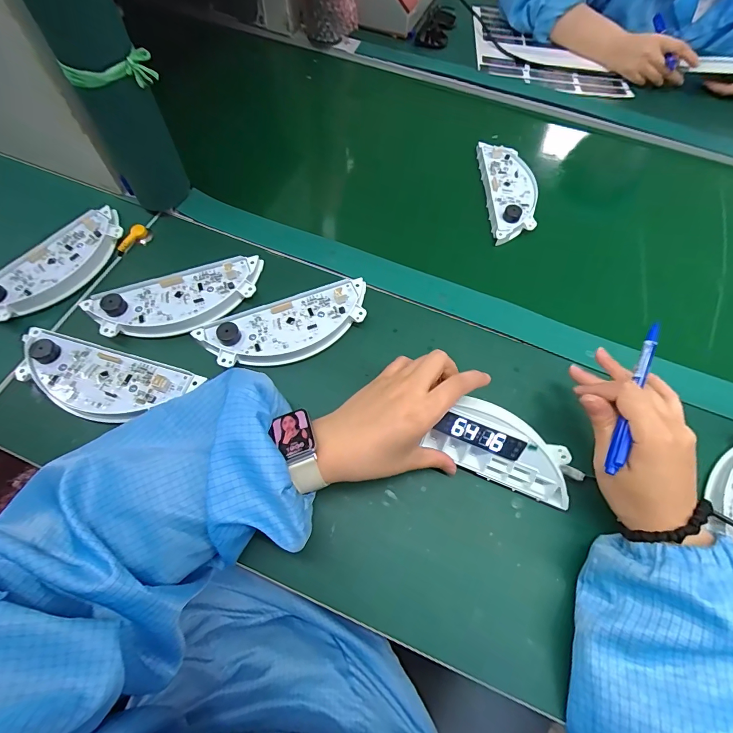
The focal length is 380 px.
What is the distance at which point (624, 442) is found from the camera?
281 mm

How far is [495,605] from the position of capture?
302mm

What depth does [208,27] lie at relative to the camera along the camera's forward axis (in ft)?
1.96

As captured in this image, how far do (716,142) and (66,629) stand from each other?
0.97m

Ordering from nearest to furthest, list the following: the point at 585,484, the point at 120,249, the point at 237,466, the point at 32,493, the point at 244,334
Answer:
the point at 237,466, the point at 32,493, the point at 585,484, the point at 244,334, the point at 120,249

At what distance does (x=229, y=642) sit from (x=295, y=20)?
0.95 m

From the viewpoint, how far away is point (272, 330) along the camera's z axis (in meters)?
0.39

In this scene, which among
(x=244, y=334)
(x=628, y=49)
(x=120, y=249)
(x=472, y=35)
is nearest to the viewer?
(x=244, y=334)

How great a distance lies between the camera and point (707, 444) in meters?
0.37

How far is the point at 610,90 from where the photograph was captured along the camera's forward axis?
643mm

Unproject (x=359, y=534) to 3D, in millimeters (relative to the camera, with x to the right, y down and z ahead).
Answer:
(-6, 143, 323)

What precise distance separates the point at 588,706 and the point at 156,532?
0.32m

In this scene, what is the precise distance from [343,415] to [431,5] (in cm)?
86.4

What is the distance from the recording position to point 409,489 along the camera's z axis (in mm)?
338

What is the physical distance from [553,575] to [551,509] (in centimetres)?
5.2

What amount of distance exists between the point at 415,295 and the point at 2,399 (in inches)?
16.70

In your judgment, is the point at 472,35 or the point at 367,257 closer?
the point at 367,257

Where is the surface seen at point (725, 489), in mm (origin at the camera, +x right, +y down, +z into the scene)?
(316, 109, 335)

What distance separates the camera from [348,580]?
1.017ft

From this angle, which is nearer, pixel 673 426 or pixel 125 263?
pixel 673 426

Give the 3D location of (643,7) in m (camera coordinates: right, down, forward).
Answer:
(0.530, -0.688, 0.729)

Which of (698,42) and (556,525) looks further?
(698,42)

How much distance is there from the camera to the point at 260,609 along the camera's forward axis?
453mm
